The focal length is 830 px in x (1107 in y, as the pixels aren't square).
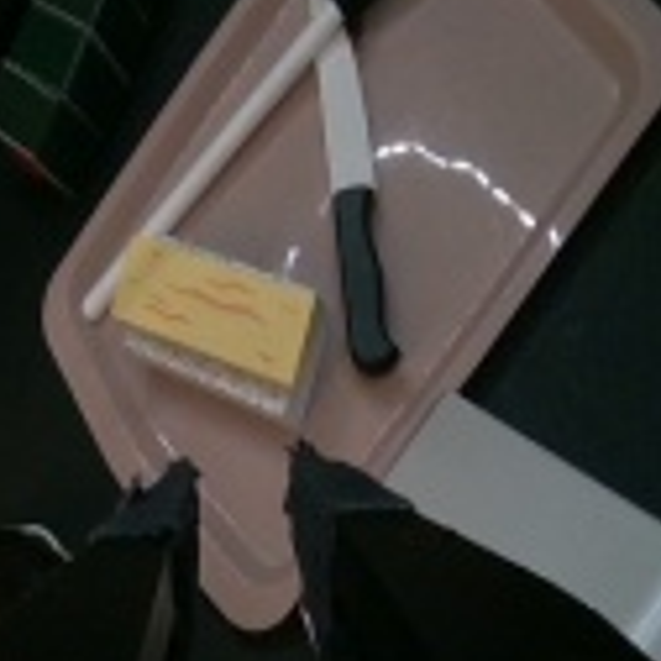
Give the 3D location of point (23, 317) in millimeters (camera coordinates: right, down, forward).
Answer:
(-140, -5, 364)

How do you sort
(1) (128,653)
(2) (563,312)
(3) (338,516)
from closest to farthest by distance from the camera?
(1) (128,653)
(3) (338,516)
(2) (563,312)

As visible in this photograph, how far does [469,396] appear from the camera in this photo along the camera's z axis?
0.30m

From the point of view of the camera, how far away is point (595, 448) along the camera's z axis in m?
0.29

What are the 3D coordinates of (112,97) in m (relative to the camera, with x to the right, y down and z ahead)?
(-0.097, -0.078, 0.362)

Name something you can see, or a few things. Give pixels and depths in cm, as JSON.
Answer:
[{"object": "knife", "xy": [354, 123], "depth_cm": 33.0}, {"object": "butter block", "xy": [212, 312], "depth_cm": 30.1}, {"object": "pink cutting board", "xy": [417, 154], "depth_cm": 32.9}]

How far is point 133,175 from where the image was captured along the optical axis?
352 millimetres

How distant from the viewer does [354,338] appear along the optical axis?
0.30m

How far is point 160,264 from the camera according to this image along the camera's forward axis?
0.31 metres

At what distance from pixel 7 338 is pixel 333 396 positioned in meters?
0.16

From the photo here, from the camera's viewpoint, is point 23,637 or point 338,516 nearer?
point 23,637

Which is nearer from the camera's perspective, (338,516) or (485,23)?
(338,516)

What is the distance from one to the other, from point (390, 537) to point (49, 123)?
0.29 m

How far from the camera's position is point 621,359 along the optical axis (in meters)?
0.30

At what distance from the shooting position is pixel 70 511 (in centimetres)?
33.5

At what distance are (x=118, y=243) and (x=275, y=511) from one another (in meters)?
0.11

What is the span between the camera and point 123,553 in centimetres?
8.3

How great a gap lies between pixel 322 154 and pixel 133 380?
0.342 ft
